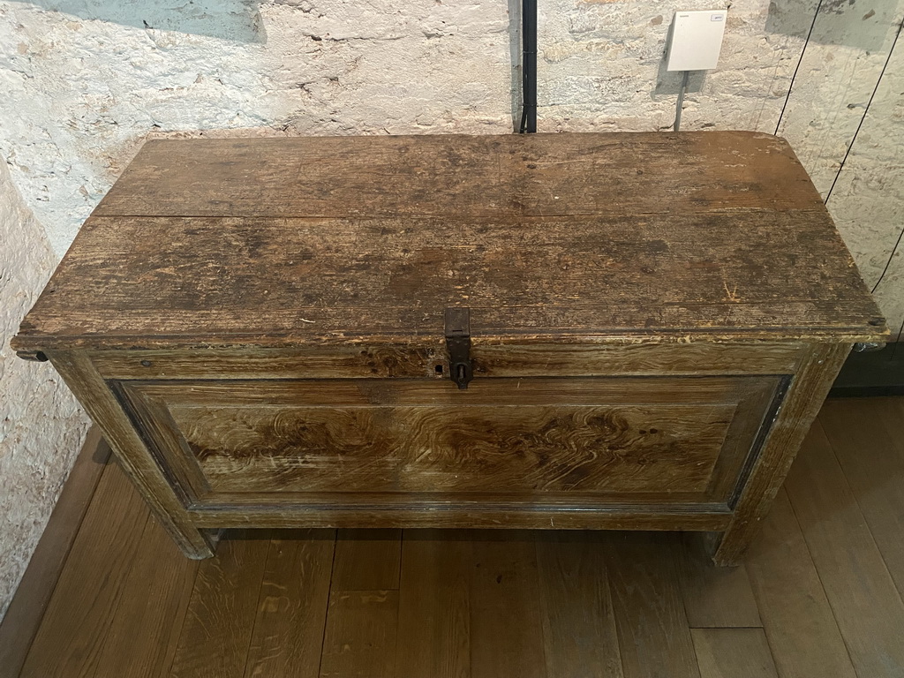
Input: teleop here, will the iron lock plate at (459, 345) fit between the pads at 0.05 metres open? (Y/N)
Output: Y
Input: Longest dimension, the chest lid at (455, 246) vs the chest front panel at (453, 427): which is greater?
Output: the chest lid
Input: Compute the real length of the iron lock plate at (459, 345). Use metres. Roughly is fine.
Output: 0.1 metres
